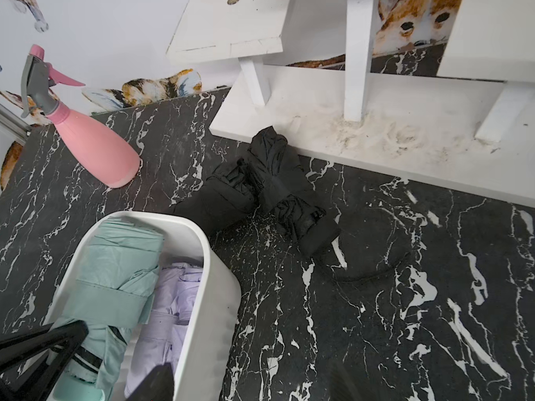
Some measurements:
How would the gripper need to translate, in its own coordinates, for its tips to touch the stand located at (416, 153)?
right by 21.0 cm / up by 1.7 cm / forward by 28.5 cm
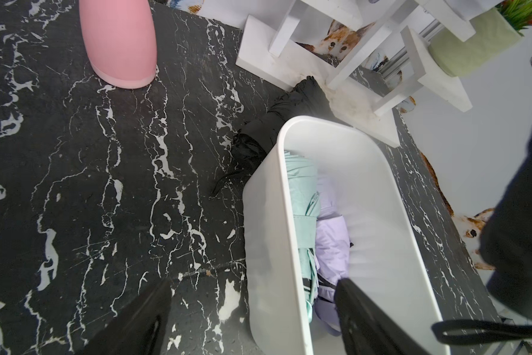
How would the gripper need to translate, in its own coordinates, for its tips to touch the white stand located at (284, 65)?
right by 6.5 cm / up by 9.0 cm / forward by 42.5 cm
